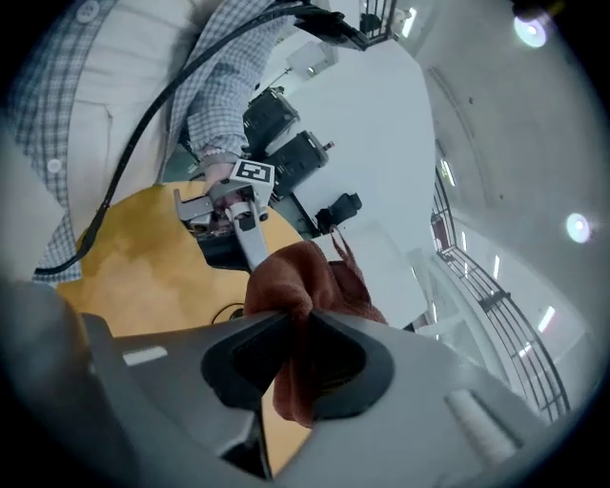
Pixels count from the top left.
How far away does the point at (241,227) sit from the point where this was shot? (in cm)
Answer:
Roughly 16.1 centimeters
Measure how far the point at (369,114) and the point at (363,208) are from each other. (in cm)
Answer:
Roughly 151.6 centimeters
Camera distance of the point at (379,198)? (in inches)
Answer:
Roughly 88.0 inches
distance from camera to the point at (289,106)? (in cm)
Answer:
Roughly 149.6 centimeters
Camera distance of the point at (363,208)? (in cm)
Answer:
Roughly 236.8 centimeters
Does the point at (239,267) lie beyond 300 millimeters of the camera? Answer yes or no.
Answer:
No
